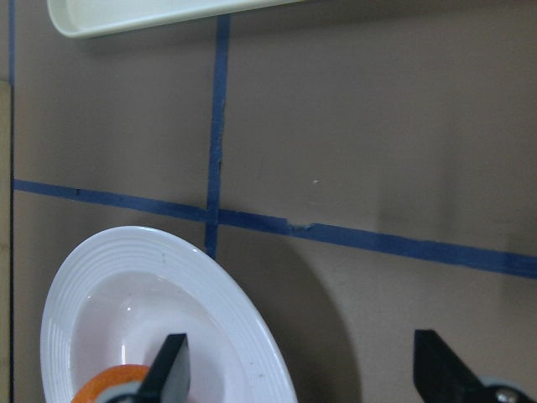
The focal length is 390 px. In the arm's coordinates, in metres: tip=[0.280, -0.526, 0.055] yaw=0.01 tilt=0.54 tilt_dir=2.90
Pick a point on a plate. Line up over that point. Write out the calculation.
Plate: pixel (132, 285)
Going straight down, the gripper lands at: (348, 308)
Offset right in the picture ~ -0.139 m
Offset up in the picture ~ 0.005 m
Picture right, in the arm's axes = (cos(yaw), sin(yaw)) = (cos(0.01), sin(0.01)) = (1.000, 0.010)
Picture up, in the arm's axes = (-sin(yaw), cos(yaw)) = (-0.010, 1.000)
Move = offset right * picture right + offset up * picture up = -0.139 * (1.000, 0.010) + 0.005 * (-0.010, 1.000) = (-0.139, 0.004) m
Target = tip + move = (0.280, -0.526) + (-0.139, 0.004) = (0.141, -0.522) m
Distance to move = sqrt((-0.139)**2 + 0.004**2) = 0.139 m
Lined up to begin with (within 0.02 m)? 0.139 >= 0.02, so no
